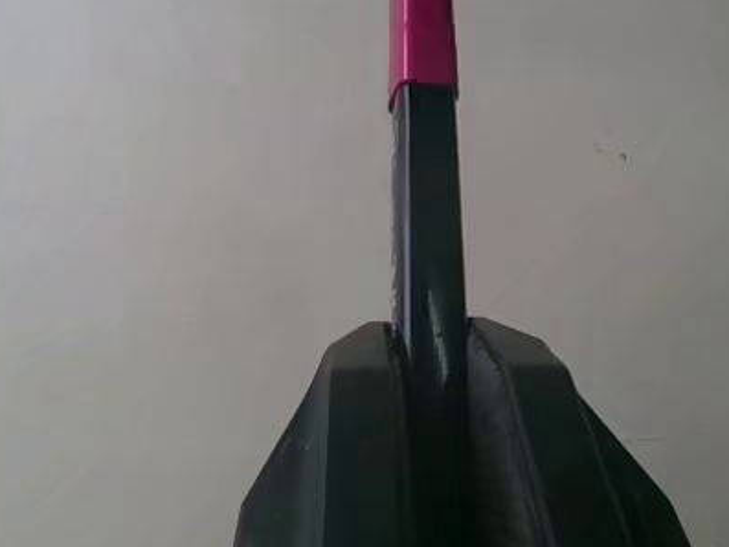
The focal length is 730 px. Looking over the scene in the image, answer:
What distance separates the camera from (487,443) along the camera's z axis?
0.246 feet

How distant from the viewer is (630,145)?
169 millimetres

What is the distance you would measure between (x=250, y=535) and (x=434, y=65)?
0.072 metres

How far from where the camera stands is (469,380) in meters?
0.084

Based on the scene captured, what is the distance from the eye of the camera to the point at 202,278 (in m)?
0.156

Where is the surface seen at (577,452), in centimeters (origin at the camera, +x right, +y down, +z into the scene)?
(1.9, 1.6, 6.5)

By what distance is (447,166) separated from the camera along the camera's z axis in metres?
0.100

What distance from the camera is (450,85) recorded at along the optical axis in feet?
0.347

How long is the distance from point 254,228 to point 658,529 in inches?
4.53

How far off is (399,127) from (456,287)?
2.5 centimetres

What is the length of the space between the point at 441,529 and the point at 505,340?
2.3 centimetres

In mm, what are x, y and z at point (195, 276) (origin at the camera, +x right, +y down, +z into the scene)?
(-36, 1, 157)

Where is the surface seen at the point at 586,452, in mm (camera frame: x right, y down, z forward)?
(20, 16, 66)

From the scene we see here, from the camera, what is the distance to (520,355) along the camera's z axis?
79mm

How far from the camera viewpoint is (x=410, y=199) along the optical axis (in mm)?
97

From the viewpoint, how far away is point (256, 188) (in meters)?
0.168
